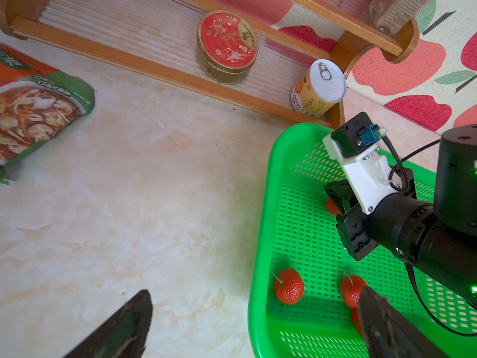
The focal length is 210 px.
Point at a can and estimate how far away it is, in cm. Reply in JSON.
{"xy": [320, 90], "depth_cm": 33.7}
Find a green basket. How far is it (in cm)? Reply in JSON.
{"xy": [304, 335], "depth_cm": 26.1}
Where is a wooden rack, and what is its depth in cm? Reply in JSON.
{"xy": [121, 32], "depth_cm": 31.9}
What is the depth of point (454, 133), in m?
0.14
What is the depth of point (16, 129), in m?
0.22
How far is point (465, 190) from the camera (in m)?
0.12
